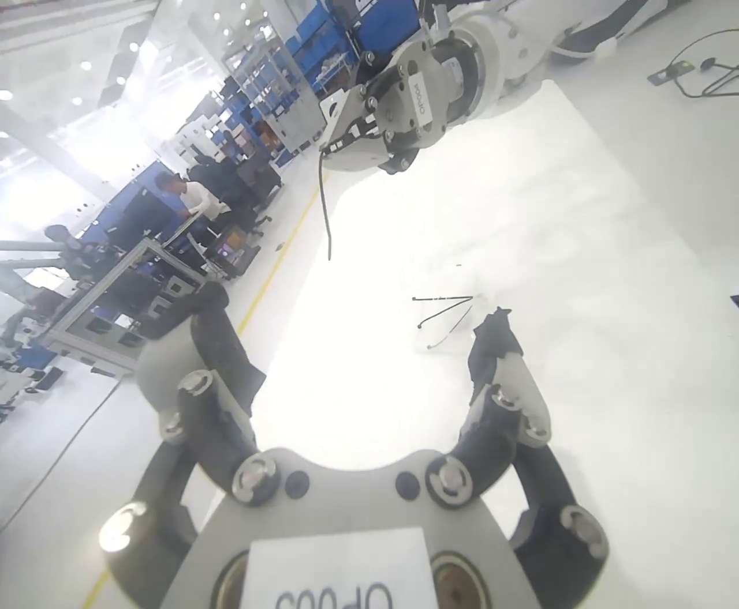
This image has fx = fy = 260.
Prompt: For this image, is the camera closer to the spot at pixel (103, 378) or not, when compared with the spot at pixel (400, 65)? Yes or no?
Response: No.

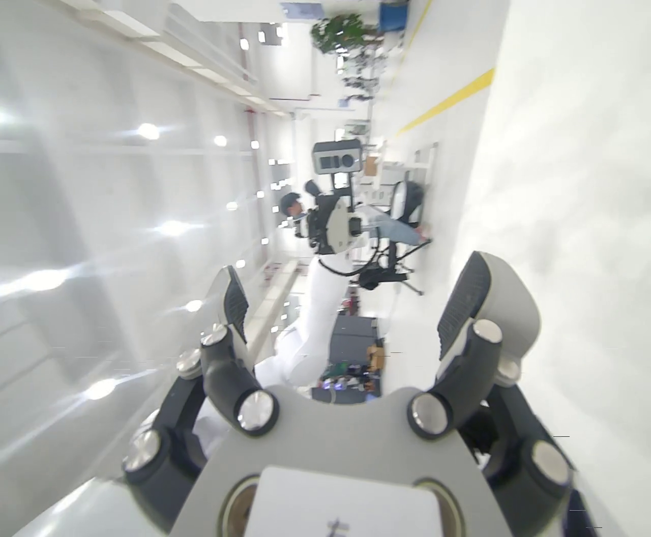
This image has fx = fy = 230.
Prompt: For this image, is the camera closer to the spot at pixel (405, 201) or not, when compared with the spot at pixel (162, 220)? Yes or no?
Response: Yes.

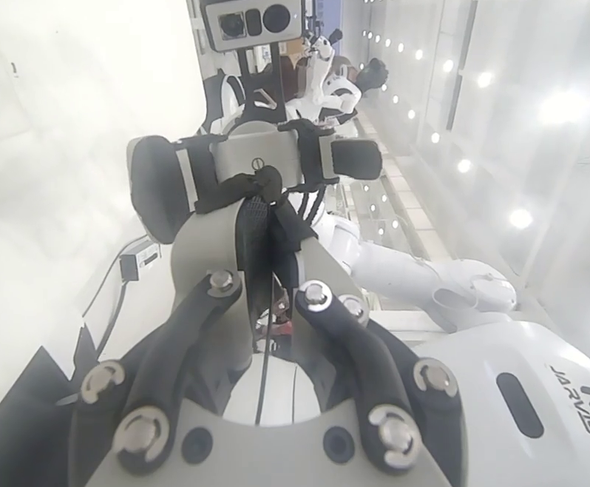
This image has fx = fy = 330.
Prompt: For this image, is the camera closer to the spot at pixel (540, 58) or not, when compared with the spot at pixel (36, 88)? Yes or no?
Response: No.

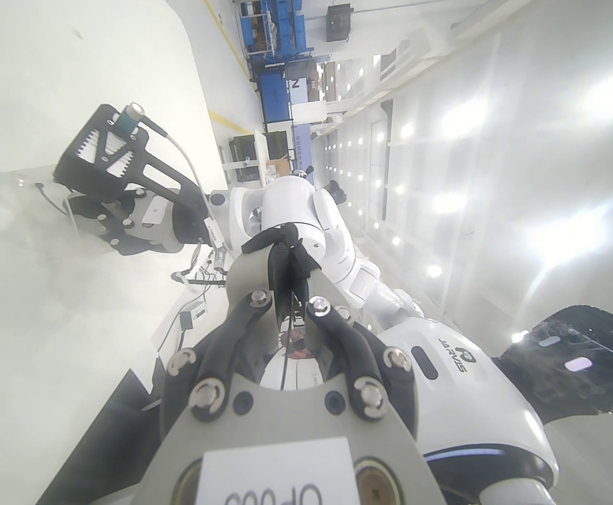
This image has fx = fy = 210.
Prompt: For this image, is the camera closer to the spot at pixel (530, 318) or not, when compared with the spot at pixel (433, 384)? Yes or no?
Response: No.

